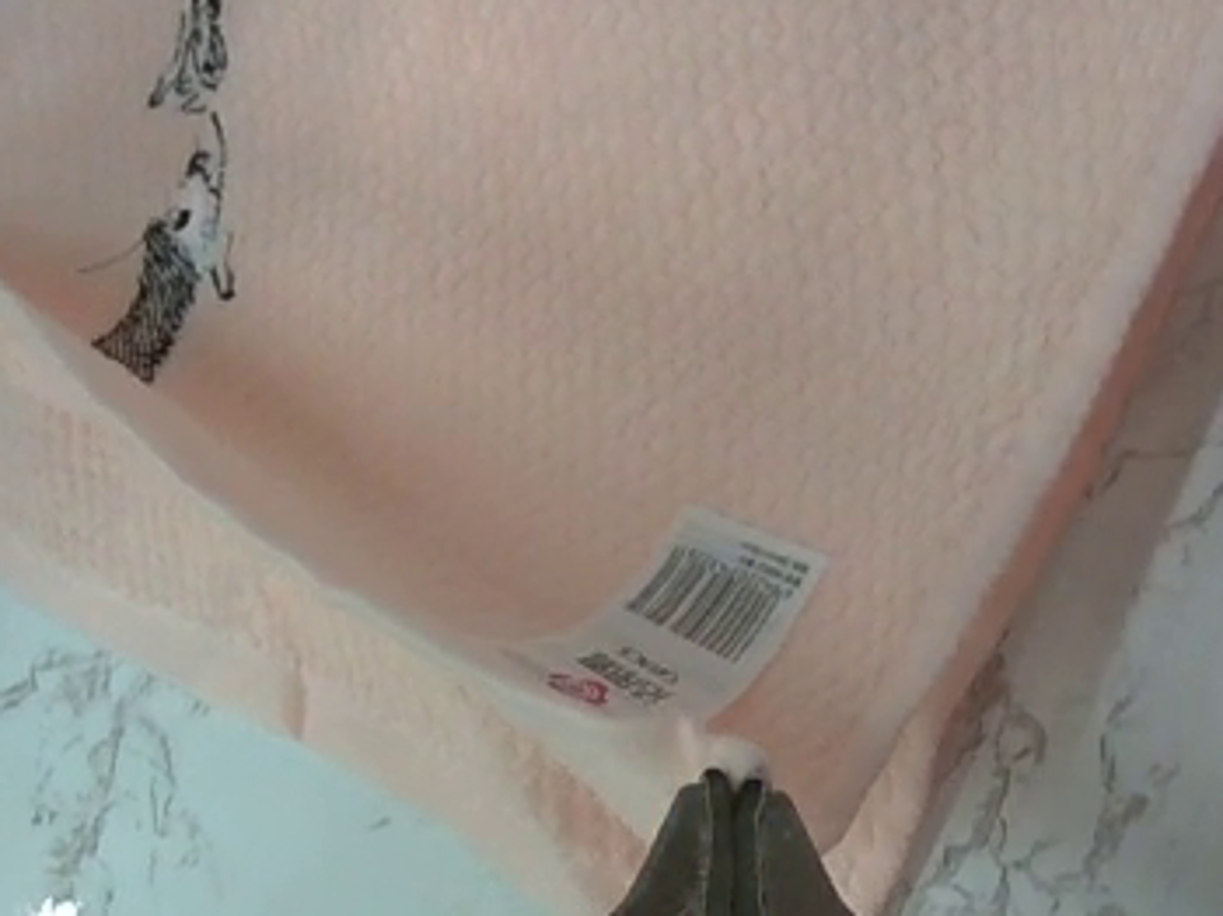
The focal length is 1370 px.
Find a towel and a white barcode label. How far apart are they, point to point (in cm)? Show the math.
Towel: pixel (539, 260), depth ≈ 23.0 cm
White barcode label: pixel (686, 638), depth ≈ 20.9 cm
Gap in the image plane ≈ 6.8 cm
Depth gap = 23.0 - 20.9 = 2.1 cm
Distance = sqrt(gap in the image plane^2 + depth gap^2) = sqrt(6.8^2 + 2.1^2) = 7.1 cm
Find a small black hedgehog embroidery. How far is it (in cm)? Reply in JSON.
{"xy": [190, 78], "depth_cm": 26.7}
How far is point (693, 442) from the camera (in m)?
0.22
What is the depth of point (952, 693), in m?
0.20
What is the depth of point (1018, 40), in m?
0.20
